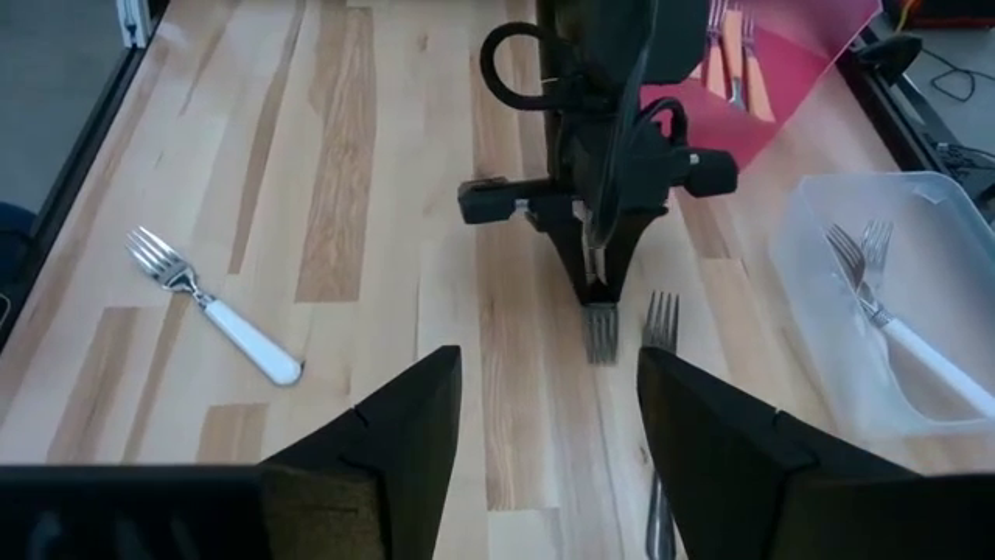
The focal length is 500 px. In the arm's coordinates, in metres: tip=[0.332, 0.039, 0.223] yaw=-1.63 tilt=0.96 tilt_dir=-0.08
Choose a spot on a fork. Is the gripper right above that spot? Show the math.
Fork: at (164, 265)
Where the gripper would land: (510, 531)
Offset right in the image ≈ -0.257 m
Offset up in the image ≈ 0.174 m
Image right, in the arm's axes = (cos(yaw), sin(yaw)) = (cos(-1.63), sin(-1.63)) = (-0.059, -0.998)
Image up, in the arm's axes = (-sin(yaw), cos(yaw)) = (0.998, -0.059)
Move = offset right · image right + offset up · image up = -0.257 · (-0.059, -0.998) + 0.174 · (0.998, -0.059) = (0.189, 0.246) m
Target = tip + move = (0.332, 0.039) + (0.189, 0.246) = (0.521, 0.285) m
Distance to move = √(0.189² + 0.246²) = 0.310 m
Lined up (within 0.02 m)? 0.310 ≥ 0.02, so no
